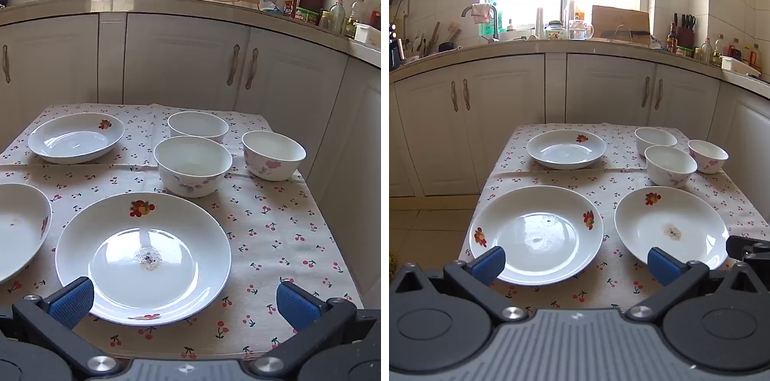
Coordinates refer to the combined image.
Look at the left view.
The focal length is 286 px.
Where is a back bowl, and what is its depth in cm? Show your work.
Location: (197, 125)
Edges: (168, 120), (228, 130)
Apparent span = sqrt((228 - 168)^2 + (130 - 120)^2) = 61 px
Actual span ≈ 11.0 cm
Depth = focal length * actual span / apparent span = 286 * 11.0 / 61 = 51.6 cm
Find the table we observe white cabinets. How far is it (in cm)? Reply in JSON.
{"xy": [183, 56], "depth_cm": 78.4}
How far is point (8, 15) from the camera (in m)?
0.58
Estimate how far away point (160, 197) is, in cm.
34.8
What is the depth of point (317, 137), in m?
0.98
